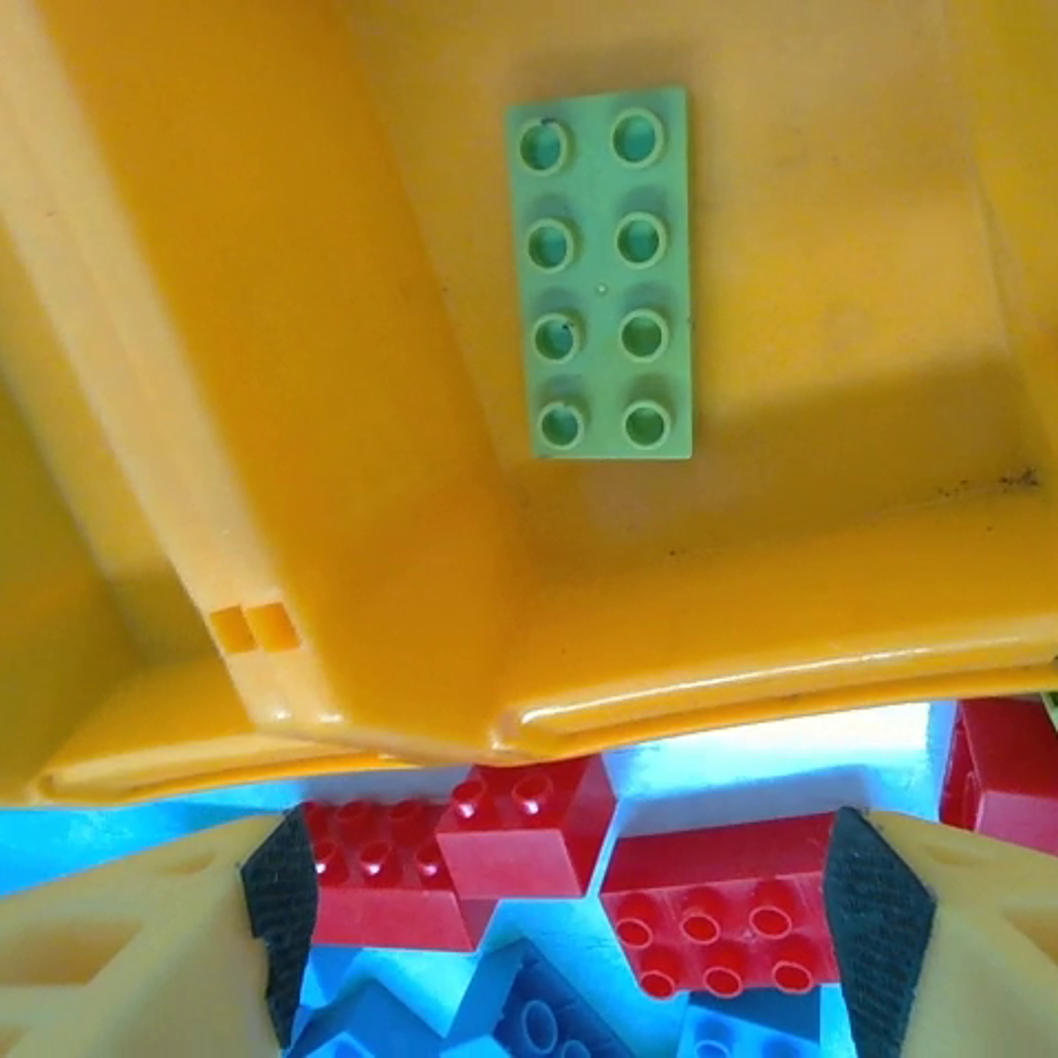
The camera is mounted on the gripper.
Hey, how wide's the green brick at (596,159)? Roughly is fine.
Around 3 cm
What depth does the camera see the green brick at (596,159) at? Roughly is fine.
Around 15 cm
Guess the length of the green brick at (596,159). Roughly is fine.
Around 6 cm
